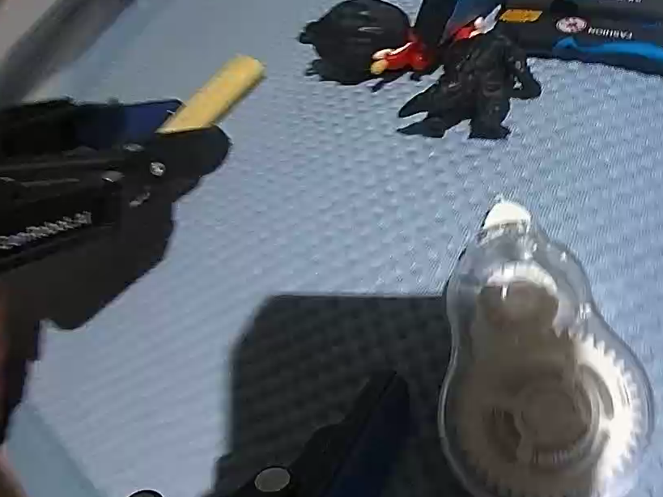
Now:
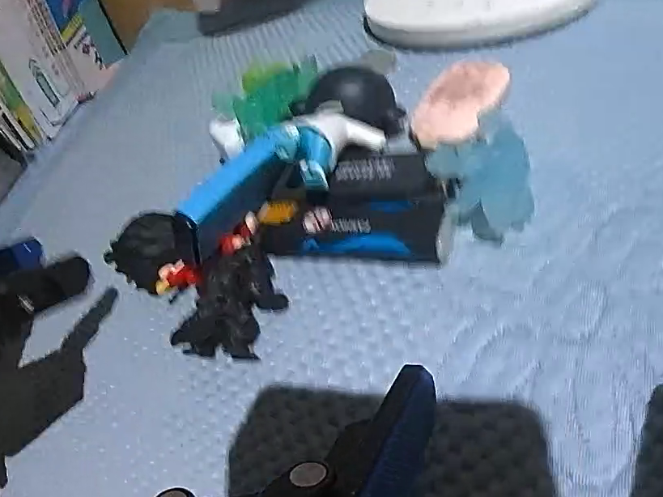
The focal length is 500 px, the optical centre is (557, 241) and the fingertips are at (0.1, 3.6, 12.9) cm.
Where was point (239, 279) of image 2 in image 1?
[502, 55]
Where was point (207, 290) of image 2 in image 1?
[454, 66]
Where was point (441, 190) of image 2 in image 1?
out of view
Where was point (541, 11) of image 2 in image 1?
out of view
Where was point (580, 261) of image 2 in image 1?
out of view
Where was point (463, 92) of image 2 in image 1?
out of view
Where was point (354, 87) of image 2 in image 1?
out of view
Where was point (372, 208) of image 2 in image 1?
[631, 24]
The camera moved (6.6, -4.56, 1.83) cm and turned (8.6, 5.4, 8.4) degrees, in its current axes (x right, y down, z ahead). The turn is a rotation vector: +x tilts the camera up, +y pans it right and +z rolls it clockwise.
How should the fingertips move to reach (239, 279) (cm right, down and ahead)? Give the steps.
Match in image 1: (502, 55)
Lens distortion: too large to triangulate
Depth ≈ 15.2 cm
Right of the camera ≈ -11.3 cm
Down from the camera ≈ 1.3 cm
Offset = (right, down, depth) - fingertips = (-11.3, 1.3, 15.2) - (0.1, 3.6, 12.9) = (-11.4, -2.3, 2.3) cm
Between the fingers? no
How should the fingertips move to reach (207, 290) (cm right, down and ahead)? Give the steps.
Match in image 1: (454, 66)
Lens distortion: too large to triangulate
Depth ≈ 14.6 cm
Right of the camera ≈ -12.5 cm
Down from the camera ≈ 1.8 cm
Offset = (right, down, depth) - fingertips = (-12.5, 1.8, 14.6) - (0.1, 3.6, 12.9) = (-12.6, -1.8, 1.7) cm
Between the fingers? no
